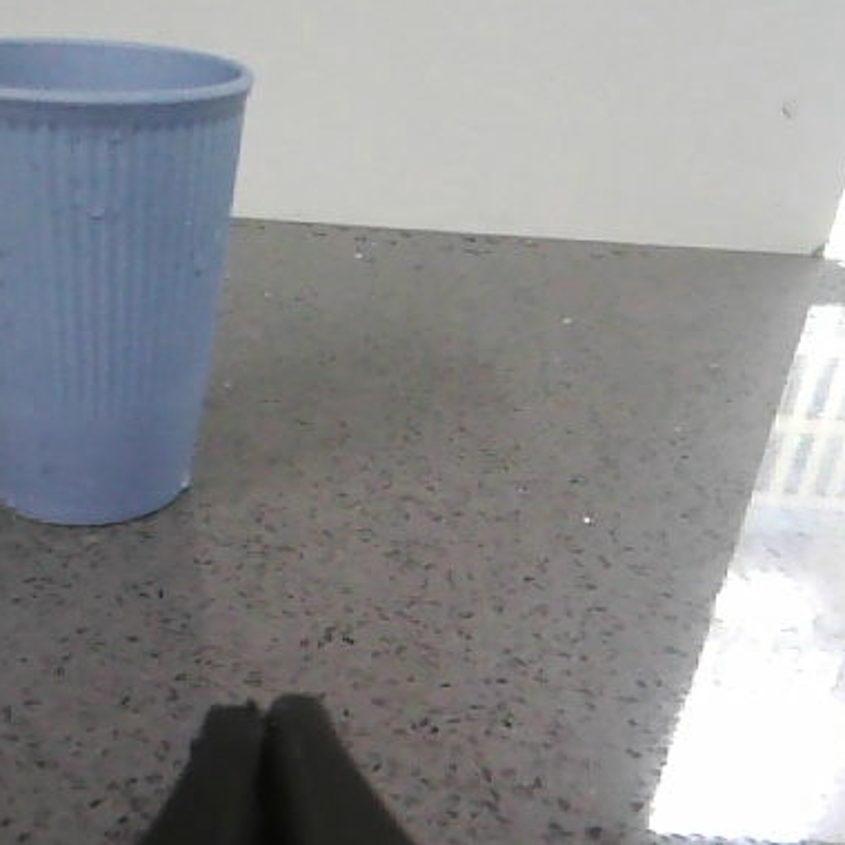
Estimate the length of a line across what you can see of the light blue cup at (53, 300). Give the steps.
Actual size ≈ 12.3 cm
Edges: (40, 518), (69, 41)
Size in pixels = √((69 − 40)² + (518 − 41)²) = 478 px
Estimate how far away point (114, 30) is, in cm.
51.2
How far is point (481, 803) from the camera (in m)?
0.202
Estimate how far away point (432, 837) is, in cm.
19.4
